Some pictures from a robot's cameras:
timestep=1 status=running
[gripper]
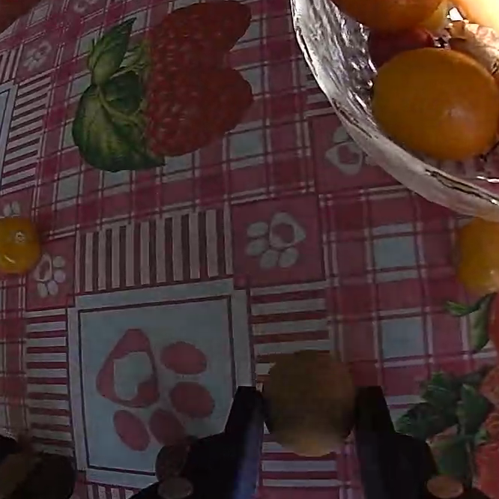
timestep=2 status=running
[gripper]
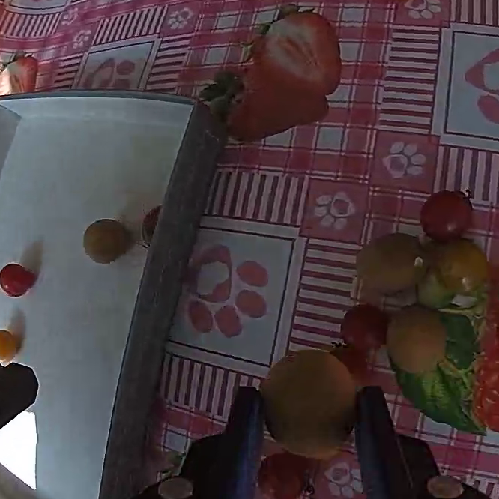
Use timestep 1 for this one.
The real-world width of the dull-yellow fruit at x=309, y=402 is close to 22 mm.
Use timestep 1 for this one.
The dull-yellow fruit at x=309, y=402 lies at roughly 108 mm from the camera.
